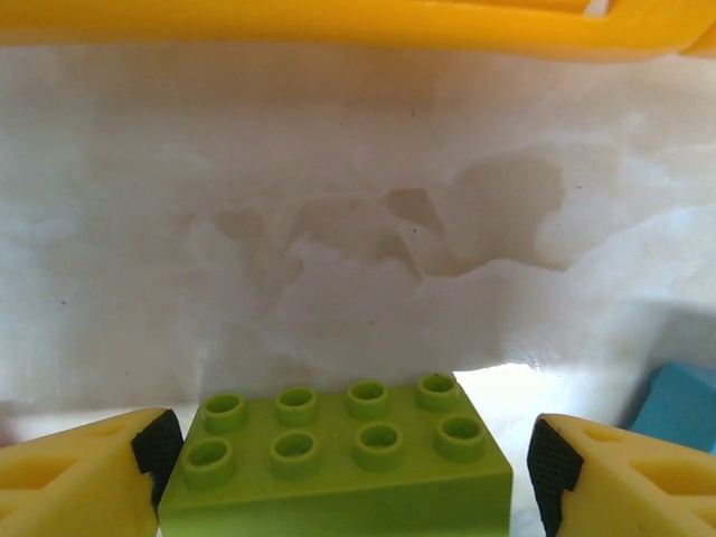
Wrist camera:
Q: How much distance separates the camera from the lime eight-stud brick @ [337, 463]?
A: 8.5 cm
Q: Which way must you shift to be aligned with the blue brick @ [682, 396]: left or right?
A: right
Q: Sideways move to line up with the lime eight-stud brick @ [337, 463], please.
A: left by 0.3 cm
